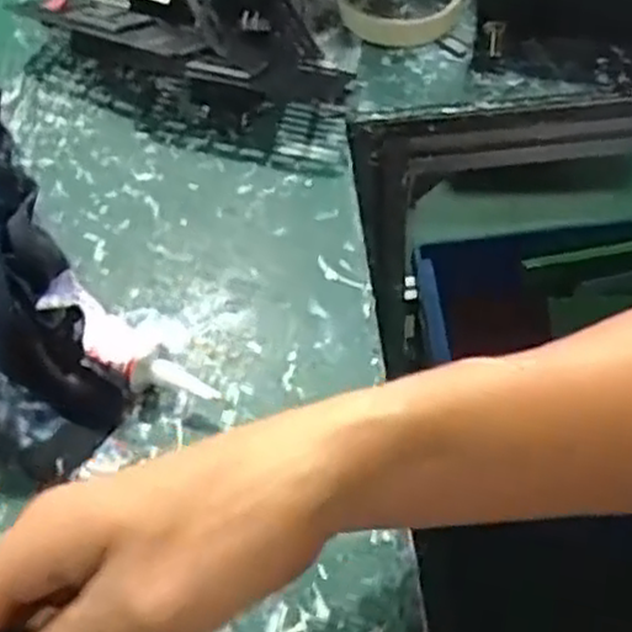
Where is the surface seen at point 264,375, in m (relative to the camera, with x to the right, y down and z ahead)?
(-0.024, 0.027, 0.403)

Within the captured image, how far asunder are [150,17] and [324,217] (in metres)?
0.193

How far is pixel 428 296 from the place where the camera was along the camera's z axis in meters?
1.053

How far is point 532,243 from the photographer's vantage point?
103.3 cm

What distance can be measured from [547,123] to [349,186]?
0.478 ft

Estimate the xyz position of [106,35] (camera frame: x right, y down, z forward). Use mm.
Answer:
(-124, -170, 501)

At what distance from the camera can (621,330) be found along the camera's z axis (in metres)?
0.332

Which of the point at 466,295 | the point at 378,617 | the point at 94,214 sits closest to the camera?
the point at 378,617

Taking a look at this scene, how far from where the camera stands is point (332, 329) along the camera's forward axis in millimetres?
415

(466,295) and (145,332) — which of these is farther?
(466,295)

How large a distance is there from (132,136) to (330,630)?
1.013 feet

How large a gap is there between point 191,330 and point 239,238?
63 millimetres

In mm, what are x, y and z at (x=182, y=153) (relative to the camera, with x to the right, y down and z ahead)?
(-77, -97, 491)

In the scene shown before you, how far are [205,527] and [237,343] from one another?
174 millimetres

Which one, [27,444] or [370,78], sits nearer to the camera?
[27,444]

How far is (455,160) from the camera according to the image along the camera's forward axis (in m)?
0.540

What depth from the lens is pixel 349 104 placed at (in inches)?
19.94

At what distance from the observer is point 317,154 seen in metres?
0.488

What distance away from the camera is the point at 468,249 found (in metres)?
1.039

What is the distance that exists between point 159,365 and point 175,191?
0.418 feet

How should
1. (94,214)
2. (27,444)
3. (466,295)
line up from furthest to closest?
(466,295)
(94,214)
(27,444)

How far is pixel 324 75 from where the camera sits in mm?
512

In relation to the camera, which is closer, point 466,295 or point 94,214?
point 94,214
